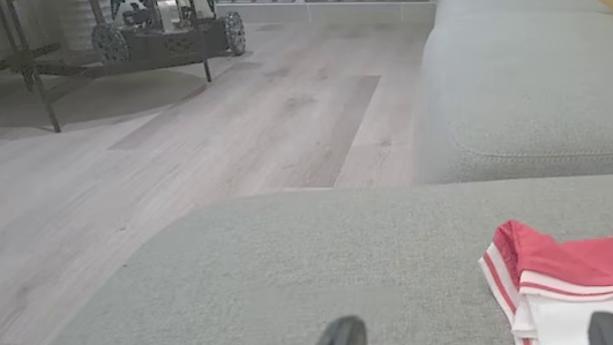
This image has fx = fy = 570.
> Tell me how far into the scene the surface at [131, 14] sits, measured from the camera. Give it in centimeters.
315.1 cm
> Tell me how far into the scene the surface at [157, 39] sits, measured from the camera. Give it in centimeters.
300.2 cm
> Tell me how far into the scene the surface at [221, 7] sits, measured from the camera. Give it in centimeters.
336.7 cm
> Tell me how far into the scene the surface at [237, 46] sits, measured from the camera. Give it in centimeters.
321.0 cm
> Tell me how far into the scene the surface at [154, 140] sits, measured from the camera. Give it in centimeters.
199.8 cm
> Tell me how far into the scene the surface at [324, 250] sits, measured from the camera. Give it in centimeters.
40.1 cm
